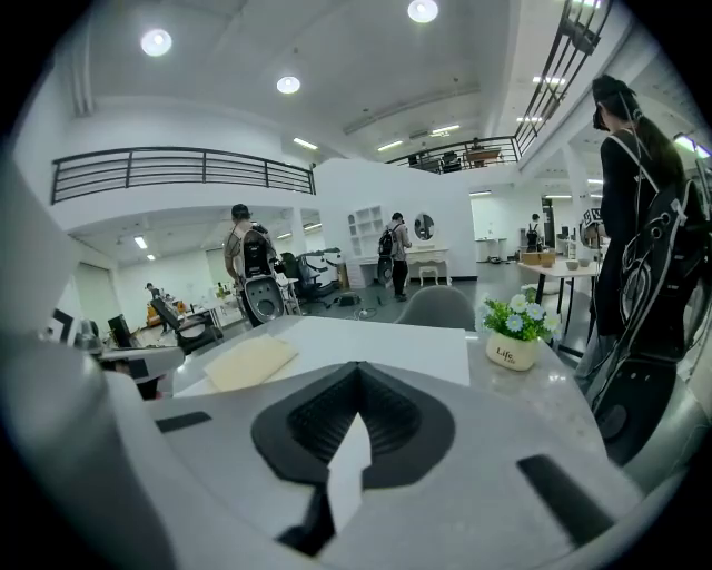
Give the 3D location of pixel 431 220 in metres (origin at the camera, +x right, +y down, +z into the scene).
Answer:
(1.642, -1.317, 3.440)

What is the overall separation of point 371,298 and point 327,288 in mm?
1158

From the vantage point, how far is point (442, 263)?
3.311 metres

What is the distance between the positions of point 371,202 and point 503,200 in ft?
14.338

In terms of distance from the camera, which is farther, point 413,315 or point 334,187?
point 334,187

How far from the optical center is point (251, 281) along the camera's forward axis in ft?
4.709

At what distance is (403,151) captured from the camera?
21.768 ft

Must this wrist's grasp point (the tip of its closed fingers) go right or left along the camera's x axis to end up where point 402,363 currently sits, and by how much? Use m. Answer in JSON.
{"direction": "right", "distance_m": 0.128}

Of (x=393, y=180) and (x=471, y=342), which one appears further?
(x=393, y=180)

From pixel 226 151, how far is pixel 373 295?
4.670 meters

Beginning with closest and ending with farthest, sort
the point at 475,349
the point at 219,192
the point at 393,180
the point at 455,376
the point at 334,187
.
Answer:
the point at 455,376
the point at 475,349
the point at 219,192
the point at 393,180
the point at 334,187

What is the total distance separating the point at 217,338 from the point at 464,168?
6718 millimetres

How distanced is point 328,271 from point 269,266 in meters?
2.710

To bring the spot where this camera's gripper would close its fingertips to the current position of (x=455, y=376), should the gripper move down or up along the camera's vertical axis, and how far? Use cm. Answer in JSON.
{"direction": "down", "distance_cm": 17.2}

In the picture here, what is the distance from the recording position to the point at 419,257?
348.6 centimetres

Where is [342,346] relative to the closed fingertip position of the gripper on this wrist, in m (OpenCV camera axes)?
(-0.044, 0.173, 0.439)

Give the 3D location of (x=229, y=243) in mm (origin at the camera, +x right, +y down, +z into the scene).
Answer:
(-1260, -367, 1412)

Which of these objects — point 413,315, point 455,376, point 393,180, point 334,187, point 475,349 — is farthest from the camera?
point 334,187

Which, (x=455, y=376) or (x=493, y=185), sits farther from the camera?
(x=493, y=185)

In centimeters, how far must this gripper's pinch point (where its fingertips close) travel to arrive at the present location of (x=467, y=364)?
40.8

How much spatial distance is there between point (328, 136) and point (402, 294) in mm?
6669

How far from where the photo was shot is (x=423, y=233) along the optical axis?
3.576m

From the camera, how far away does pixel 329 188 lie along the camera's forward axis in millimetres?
4467

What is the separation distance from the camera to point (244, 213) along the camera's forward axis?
59.62 inches

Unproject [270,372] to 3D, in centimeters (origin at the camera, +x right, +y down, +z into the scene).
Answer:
(-25.7, 27.4, 43.2)

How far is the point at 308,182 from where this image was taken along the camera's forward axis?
479.7 cm

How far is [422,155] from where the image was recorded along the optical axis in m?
4.522
